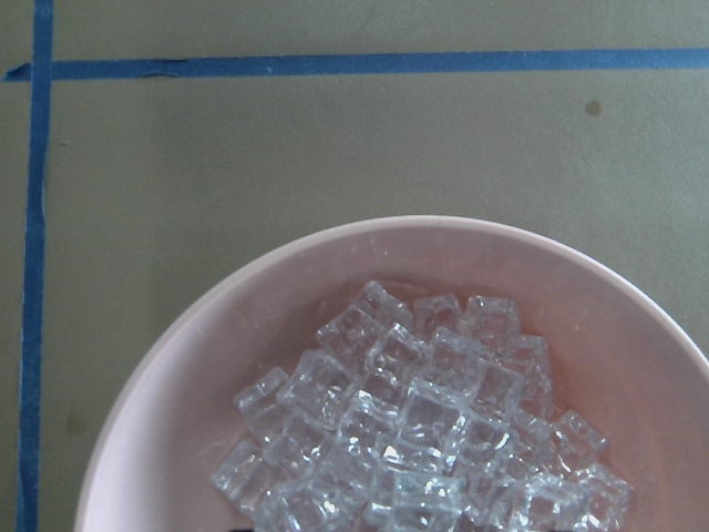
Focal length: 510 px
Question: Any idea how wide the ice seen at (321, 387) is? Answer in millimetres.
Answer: Approximately 24mm.

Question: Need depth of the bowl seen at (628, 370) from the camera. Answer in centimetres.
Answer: Somewhere near 17.7cm.

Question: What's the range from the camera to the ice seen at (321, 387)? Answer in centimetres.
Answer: Roughly 20.6cm.

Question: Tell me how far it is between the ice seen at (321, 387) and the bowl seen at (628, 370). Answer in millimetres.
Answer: 113mm

